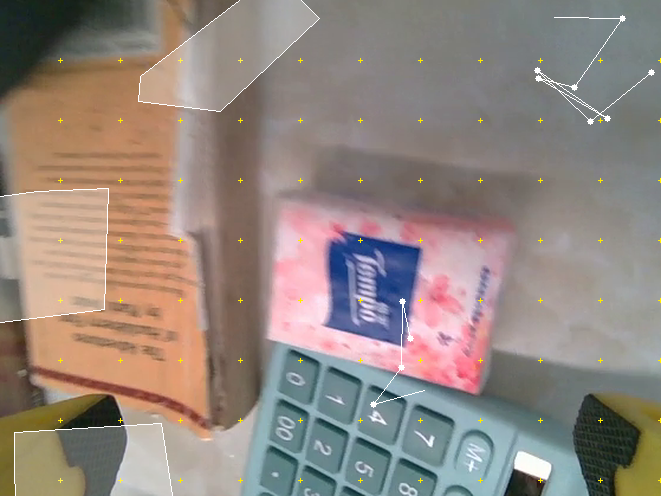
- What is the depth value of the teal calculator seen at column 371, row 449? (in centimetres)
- Approx. 16.9 cm
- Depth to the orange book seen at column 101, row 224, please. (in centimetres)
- Approx. 18.4 cm
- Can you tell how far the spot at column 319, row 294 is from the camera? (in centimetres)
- Approx. 15.4 cm
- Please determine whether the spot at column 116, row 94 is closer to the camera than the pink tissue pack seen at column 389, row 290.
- No
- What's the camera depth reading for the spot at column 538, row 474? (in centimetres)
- Approx. 14.4 cm
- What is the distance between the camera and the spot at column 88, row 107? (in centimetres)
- Approx. 17.7 cm
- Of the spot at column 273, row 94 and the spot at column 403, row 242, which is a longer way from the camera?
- The spot at column 273, row 94
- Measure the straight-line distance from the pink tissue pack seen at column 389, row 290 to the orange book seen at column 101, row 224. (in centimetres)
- Approx. 11.7 cm
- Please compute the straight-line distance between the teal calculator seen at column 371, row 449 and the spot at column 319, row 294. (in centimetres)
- Approx. 6.3 cm
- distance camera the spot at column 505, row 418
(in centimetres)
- Approx. 15.1 cm
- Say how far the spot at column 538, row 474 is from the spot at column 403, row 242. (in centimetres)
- Approx. 8.5 cm
